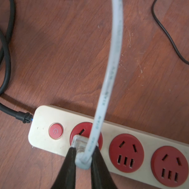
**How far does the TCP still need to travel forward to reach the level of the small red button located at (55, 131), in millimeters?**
25

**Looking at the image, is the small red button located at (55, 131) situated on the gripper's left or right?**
left

